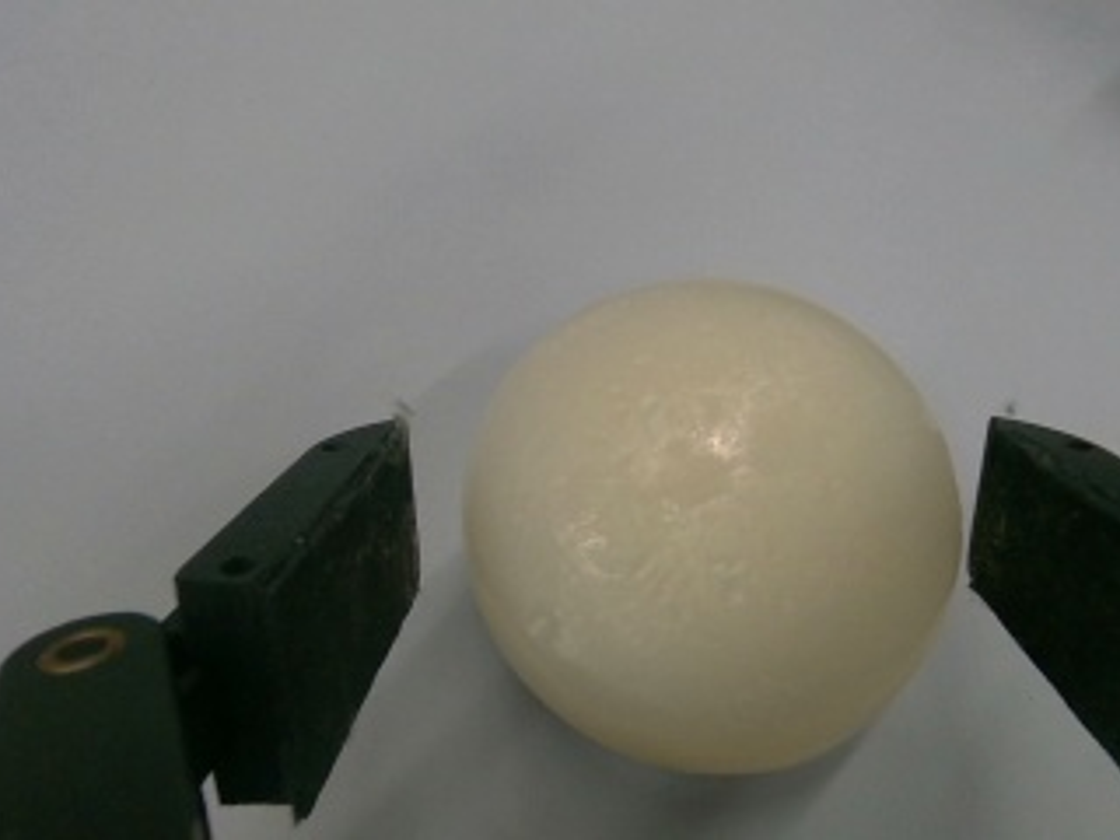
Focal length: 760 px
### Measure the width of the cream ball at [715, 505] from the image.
The breadth of the cream ball at [715, 505] is about 64 millimeters.

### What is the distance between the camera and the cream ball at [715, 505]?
The camera sees the cream ball at [715, 505] at a depth of 89 millimeters.

